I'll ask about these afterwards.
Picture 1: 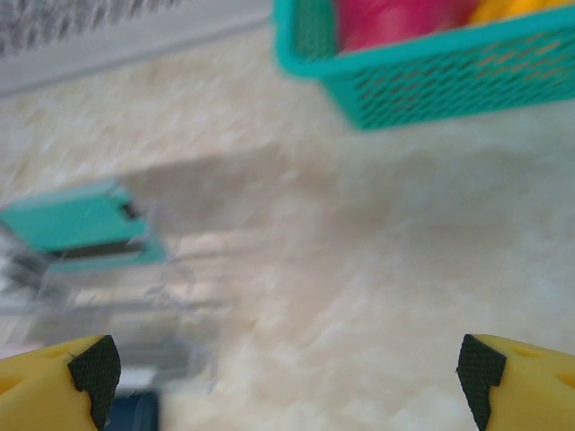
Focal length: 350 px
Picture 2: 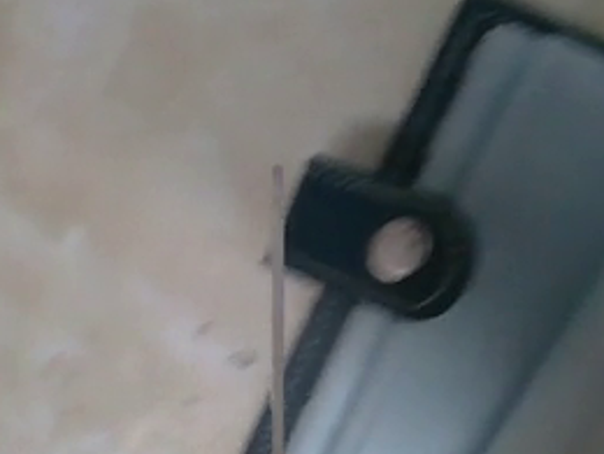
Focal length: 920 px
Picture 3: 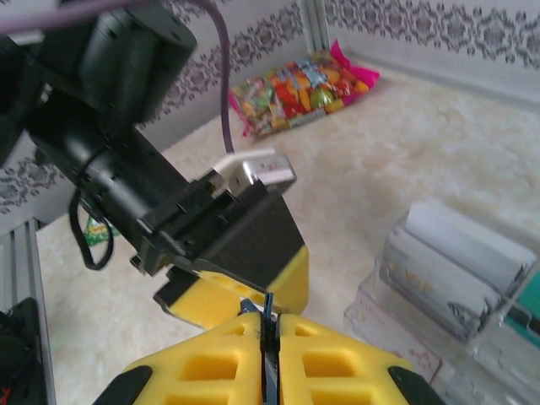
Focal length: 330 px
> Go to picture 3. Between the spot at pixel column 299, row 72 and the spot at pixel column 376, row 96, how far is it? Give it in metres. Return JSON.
{"value_m": 0.143}
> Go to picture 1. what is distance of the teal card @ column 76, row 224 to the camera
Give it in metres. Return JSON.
{"value_m": 0.214}
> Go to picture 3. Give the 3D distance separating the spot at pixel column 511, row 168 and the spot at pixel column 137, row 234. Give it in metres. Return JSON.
{"value_m": 0.438}
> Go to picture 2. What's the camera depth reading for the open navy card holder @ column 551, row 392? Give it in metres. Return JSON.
{"value_m": 0.161}
